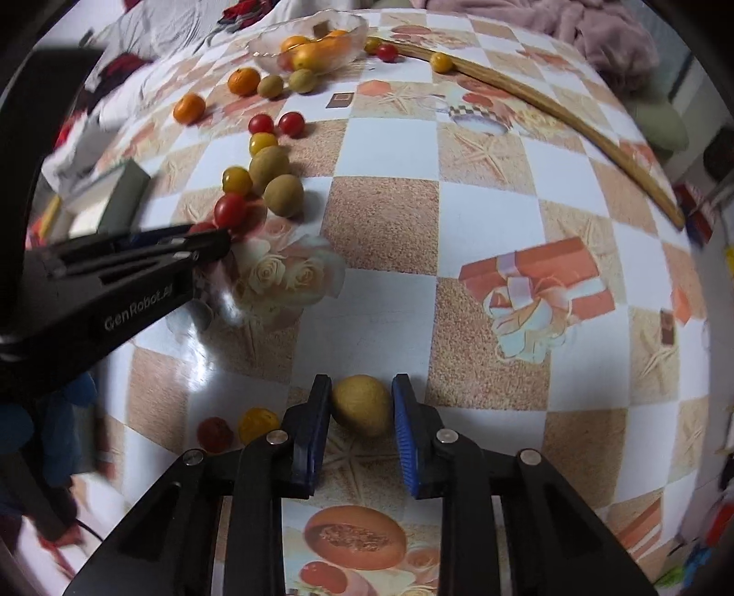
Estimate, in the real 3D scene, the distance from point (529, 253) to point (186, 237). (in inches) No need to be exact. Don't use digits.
seven inches

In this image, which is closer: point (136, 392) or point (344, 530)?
point (344, 530)

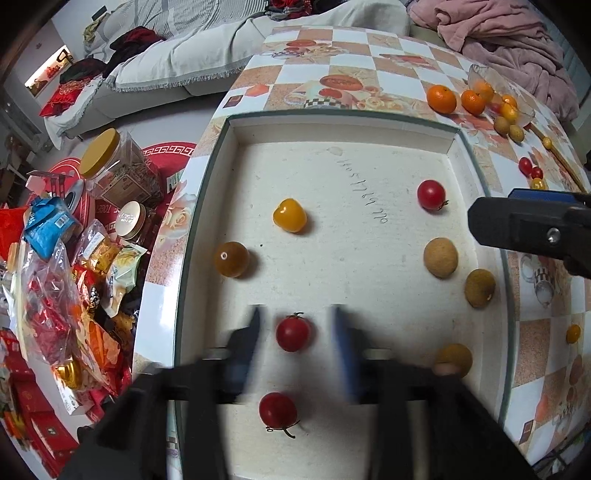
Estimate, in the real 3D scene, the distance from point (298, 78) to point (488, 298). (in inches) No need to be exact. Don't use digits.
twelve inches

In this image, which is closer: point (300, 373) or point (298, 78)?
point (300, 373)

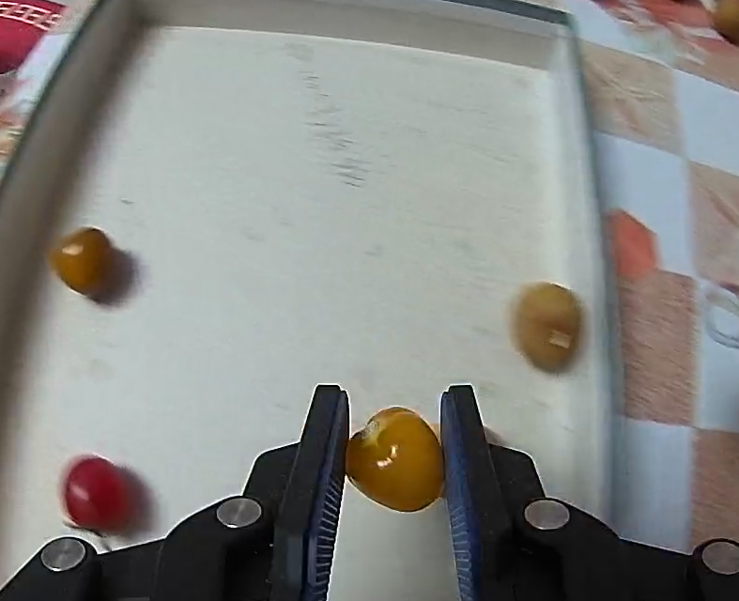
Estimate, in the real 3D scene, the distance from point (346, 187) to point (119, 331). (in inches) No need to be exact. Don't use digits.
four inches

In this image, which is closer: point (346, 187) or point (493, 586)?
point (493, 586)

